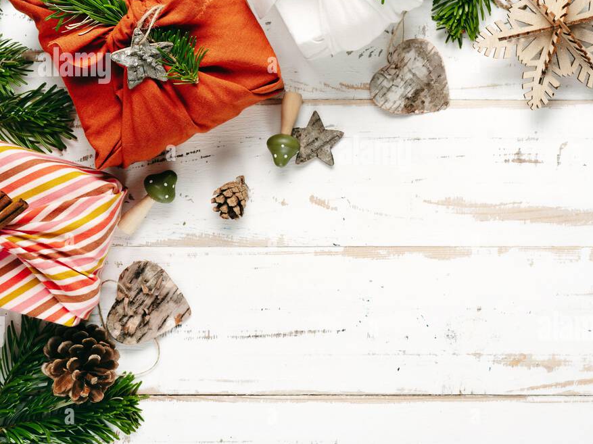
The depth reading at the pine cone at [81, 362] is 52 cm.
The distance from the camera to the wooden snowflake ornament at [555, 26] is 50 cm.
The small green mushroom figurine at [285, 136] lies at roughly 52 cm from the camera.
